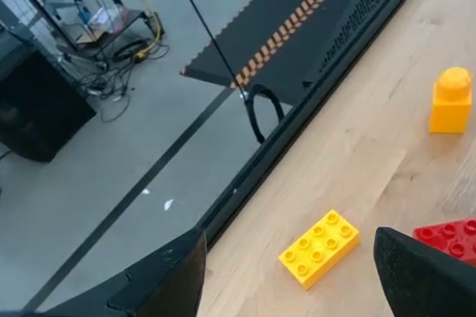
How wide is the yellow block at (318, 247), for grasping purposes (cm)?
approximately 4 cm
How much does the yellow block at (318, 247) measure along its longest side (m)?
approximately 0.06 m
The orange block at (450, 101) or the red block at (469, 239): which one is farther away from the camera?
the orange block
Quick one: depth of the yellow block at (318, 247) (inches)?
approximately 11 in
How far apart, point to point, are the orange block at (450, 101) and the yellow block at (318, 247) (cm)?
approximately 17 cm
